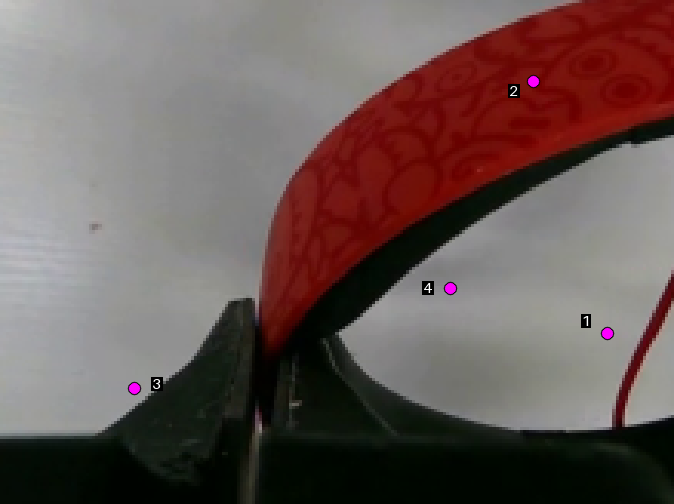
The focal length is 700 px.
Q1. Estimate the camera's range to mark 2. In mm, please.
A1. roughly 98 millimeters

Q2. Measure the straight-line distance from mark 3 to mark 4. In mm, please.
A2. roughly 162 millimeters

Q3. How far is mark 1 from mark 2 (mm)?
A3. roughly 341 millimeters

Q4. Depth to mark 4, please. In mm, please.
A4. roughly 354 millimeters

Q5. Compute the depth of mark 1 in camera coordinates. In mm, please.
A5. roughly 406 millimeters

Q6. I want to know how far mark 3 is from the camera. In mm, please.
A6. roughly 318 millimeters

